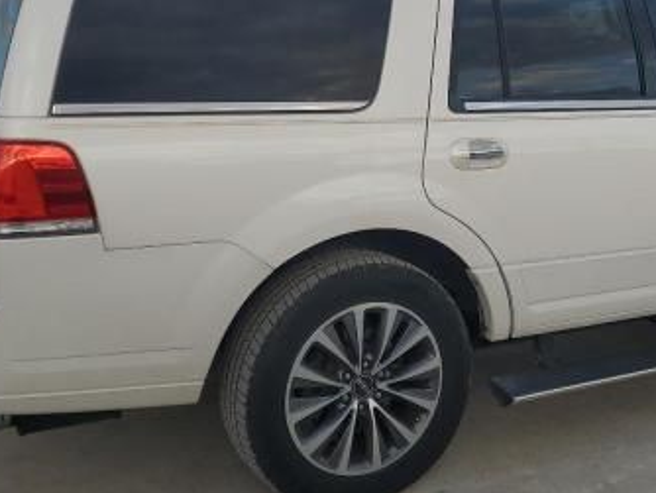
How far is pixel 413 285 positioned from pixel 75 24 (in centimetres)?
129

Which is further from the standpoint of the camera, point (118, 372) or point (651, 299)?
point (651, 299)

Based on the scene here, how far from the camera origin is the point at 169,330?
2942 mm

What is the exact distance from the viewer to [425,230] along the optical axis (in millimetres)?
3144

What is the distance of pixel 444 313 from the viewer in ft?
10.6

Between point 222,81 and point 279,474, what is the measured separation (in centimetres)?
123

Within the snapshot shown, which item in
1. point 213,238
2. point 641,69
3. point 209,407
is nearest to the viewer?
point 213,238

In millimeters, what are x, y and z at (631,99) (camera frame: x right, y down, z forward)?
(1136, -551, 3488)

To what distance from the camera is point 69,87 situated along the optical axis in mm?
2768

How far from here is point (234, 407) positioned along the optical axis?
3071 millimetres

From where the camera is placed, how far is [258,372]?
2.99 m

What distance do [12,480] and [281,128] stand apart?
1668 millimetres

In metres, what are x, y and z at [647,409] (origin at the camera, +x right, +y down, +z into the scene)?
(1.33, 0.68, 3.94)

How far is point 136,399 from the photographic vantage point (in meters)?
3.02

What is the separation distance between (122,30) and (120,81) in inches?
5.9

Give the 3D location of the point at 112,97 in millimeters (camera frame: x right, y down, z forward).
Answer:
(-603, -425, 2796)

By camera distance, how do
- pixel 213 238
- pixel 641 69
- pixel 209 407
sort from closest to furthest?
pixel 213 238 < pixel 641 69 < pixel 209 407

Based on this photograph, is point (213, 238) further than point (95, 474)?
No

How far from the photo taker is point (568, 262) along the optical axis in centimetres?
343

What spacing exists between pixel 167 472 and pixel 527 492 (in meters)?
1.29

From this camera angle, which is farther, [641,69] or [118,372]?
[641,69]

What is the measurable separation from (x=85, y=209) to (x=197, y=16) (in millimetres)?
656

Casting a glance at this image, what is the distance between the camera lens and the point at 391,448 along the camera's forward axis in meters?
3.29
